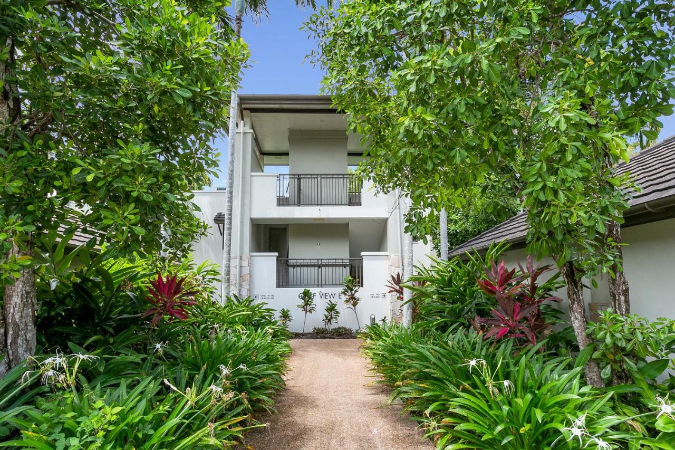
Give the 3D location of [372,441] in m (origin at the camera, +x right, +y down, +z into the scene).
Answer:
(0.36, 2.26, 3.81)

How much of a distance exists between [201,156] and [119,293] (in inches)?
77.0

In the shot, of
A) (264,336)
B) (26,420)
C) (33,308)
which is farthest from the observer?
(264,336)

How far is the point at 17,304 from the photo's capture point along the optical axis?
3146mm

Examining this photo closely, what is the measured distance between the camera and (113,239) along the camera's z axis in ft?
8.77

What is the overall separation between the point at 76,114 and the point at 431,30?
3.18 metres

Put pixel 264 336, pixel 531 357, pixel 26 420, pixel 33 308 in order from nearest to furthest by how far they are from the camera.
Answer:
pixel 26 420, pixel 33 308, pixel 531 357, pixel 264 336

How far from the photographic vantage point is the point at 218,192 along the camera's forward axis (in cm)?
1230

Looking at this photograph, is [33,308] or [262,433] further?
[262,433]

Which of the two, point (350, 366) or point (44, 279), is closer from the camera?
point (44, 279)

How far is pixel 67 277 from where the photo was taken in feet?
12.8

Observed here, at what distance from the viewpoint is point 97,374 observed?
3.19 m

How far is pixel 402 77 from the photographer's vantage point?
10.7 feet

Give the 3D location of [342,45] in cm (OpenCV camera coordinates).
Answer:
(6, -222, 451)

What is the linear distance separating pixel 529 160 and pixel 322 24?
151 inches

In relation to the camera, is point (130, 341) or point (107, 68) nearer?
point (107, 68)

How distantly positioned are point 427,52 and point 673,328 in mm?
2912

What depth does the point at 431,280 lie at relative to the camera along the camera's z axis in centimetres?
599

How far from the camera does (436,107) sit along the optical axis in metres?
3.48

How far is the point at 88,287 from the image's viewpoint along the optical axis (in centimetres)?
412

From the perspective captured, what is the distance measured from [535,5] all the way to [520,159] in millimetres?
1726

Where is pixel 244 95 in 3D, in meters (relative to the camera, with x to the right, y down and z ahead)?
(-2.82, -3.91, 11.03)

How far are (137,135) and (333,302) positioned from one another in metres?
9.07
